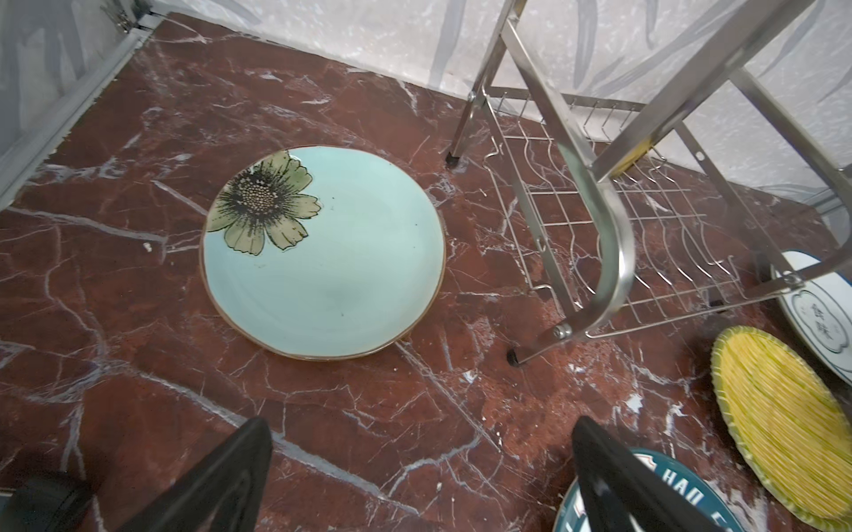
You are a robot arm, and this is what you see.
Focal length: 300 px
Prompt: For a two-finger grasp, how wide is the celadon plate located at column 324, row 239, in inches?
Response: I'd say 7.7 in.

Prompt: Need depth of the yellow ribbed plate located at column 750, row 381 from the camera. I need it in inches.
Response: Its depth is about 13.2 in.

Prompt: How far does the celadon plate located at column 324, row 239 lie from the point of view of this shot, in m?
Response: 0.273 m or so.

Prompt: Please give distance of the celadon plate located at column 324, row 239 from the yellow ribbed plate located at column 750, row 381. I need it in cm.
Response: Estimated: 48.5 cm.

